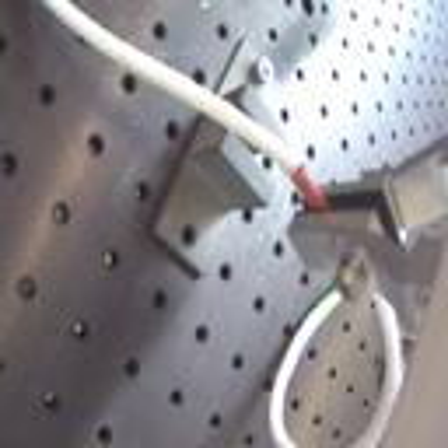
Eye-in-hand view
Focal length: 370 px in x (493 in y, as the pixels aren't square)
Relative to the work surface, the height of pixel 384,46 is 0mm.
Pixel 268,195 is 27mm above the work surface.
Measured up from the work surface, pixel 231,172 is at 23mm.
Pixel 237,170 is 26mm above the work surface.
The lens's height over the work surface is 137mm.
